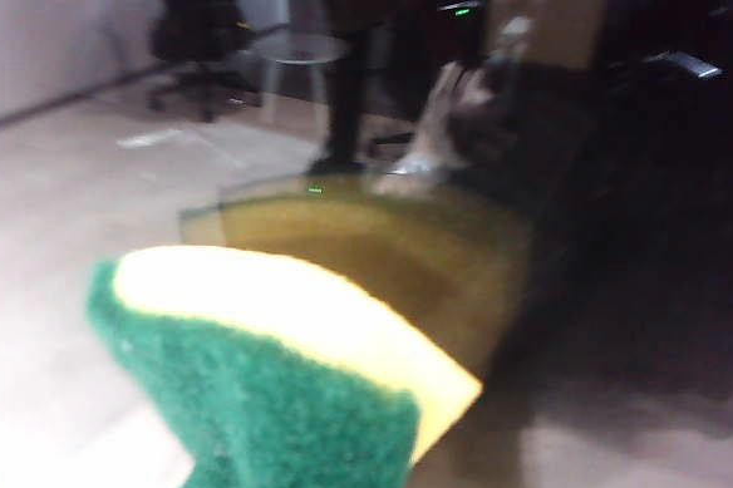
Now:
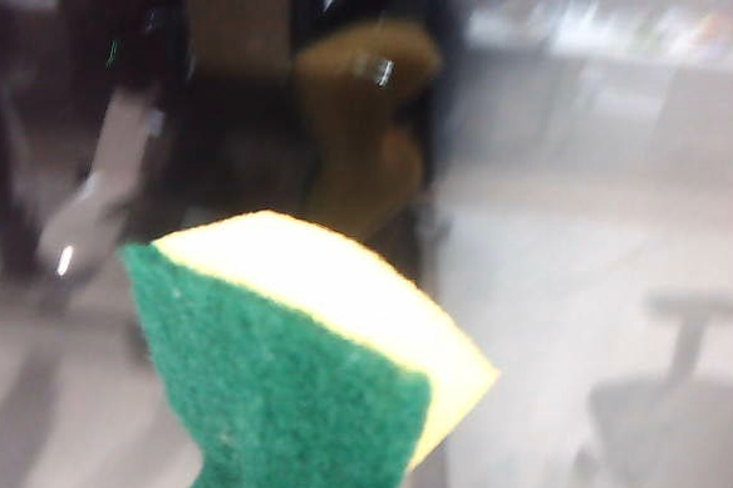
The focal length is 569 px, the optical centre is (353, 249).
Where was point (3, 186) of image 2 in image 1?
[347, 141]
